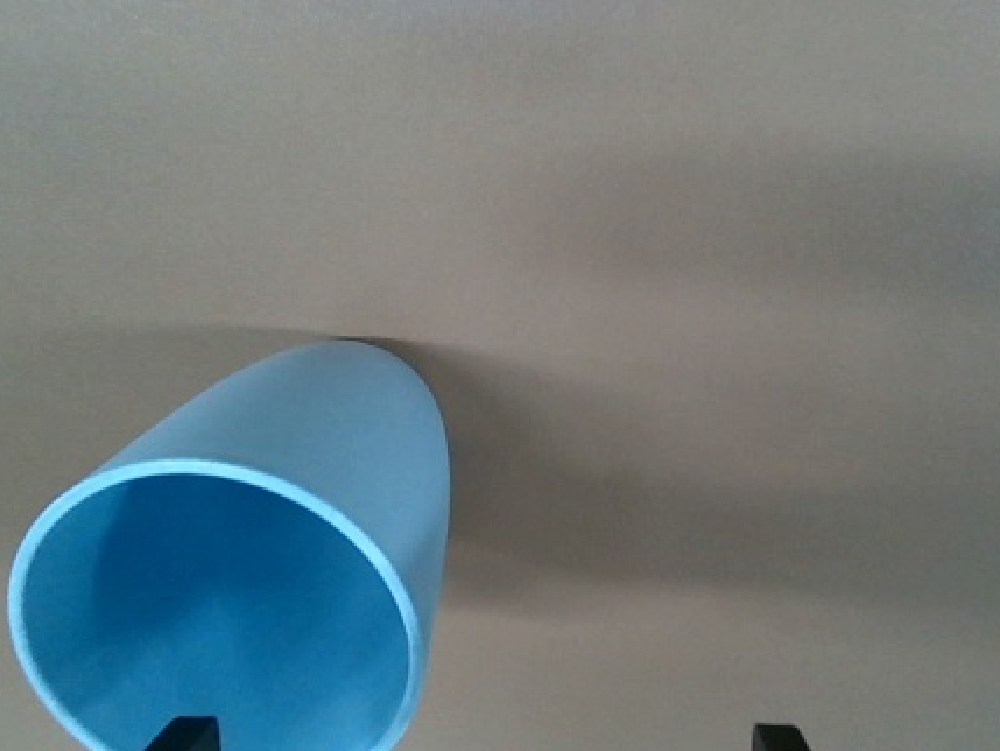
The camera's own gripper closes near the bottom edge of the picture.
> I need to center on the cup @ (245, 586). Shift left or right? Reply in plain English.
Relative to my fingers, the cup @ (245, 586) is on my left.
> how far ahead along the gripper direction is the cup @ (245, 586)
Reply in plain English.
Along the tool axis, the cup @ (245, 586) sits beyond the tool tip by 6.8 centimeters.
